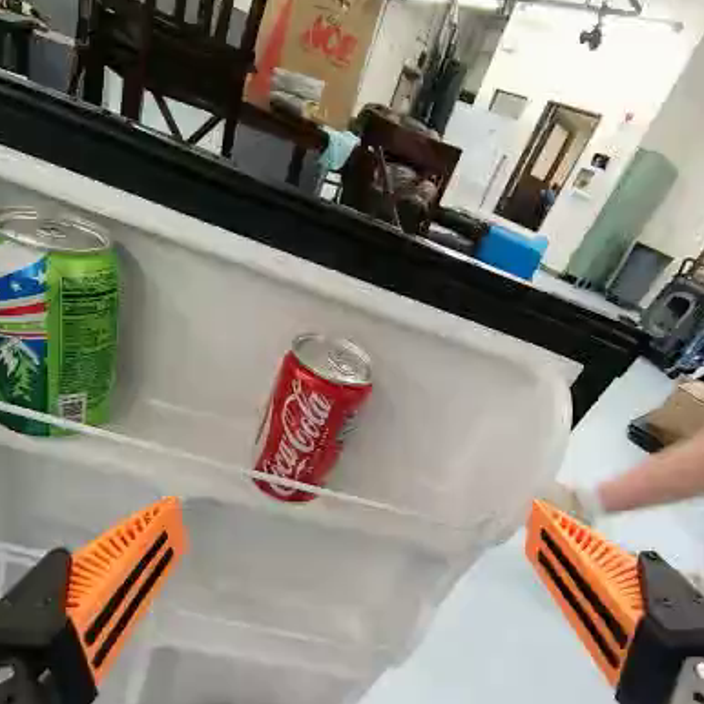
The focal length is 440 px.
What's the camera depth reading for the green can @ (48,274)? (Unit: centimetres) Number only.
21
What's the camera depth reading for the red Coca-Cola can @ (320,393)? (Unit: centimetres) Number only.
24
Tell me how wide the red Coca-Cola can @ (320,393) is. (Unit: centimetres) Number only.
5
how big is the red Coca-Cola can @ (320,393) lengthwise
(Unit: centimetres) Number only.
9
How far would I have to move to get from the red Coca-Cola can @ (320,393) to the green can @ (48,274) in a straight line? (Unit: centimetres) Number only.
14
